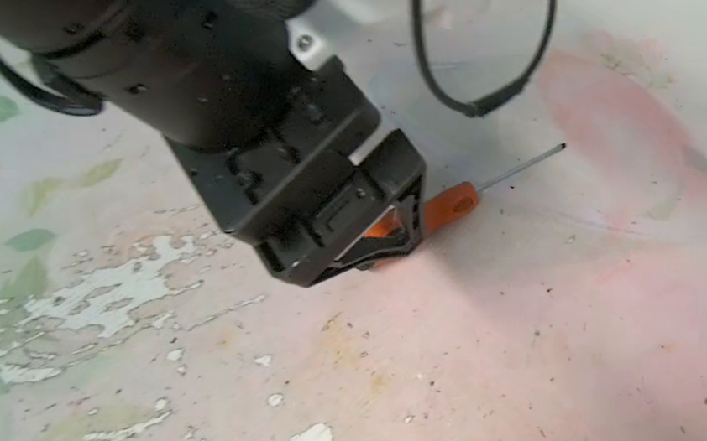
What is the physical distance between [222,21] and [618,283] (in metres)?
0.231

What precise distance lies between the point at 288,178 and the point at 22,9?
0.274ft

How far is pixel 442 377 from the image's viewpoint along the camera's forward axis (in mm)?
298

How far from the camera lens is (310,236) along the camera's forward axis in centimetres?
24.3

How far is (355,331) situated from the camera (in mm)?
327

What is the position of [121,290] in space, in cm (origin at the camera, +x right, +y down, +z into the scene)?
(-12.4, 3.9, 38.5)

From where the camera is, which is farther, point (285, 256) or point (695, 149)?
point (695, 149)

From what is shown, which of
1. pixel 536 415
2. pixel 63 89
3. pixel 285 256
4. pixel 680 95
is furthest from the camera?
pixel 680 95

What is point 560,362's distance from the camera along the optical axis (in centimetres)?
28.4

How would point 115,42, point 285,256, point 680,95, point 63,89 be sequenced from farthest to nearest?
point 680,95 > point 285,256 > point 63,89 > point 115,42

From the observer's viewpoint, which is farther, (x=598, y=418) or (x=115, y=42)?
(x=598, y=418)

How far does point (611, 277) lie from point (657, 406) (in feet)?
0.248

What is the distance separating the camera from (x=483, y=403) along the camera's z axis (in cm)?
28.4

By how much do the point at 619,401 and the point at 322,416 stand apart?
0.500 feet

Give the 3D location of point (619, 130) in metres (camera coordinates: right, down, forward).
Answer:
(0.183, -0.060, 0.365)

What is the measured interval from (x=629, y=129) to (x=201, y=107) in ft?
0.912

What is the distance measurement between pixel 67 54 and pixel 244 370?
181 millimetres

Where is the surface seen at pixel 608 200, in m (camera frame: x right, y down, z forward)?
(0.160, -0.012, 0.334)

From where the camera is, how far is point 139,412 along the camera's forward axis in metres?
0.334

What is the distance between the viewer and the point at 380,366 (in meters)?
0.311

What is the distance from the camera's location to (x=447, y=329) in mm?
313

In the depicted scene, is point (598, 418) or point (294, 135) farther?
point (598, 418)

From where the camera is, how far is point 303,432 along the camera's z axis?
30.2cm
